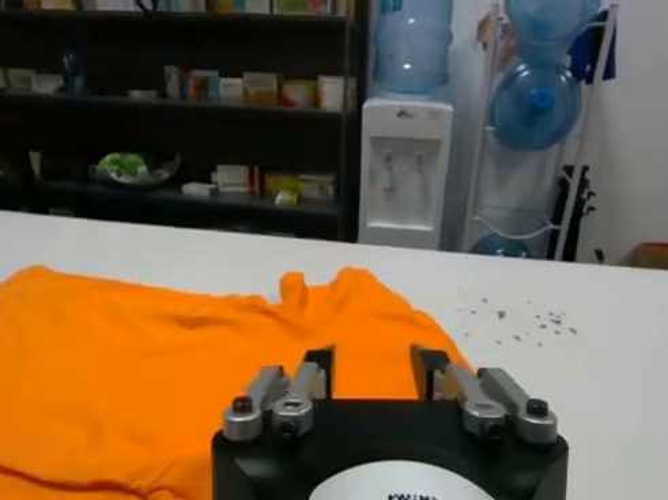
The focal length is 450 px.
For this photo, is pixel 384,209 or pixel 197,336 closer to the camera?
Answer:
pixel 197,336
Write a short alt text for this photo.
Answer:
A robot gripper is held over orange fabric on a white table, with shelves and a water dispenser behind.
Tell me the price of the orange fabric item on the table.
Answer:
The photo can't show its price.
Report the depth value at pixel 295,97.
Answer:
roughly 177 centimeters
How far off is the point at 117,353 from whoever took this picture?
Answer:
roughly 41 centimeters
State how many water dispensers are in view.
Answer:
One
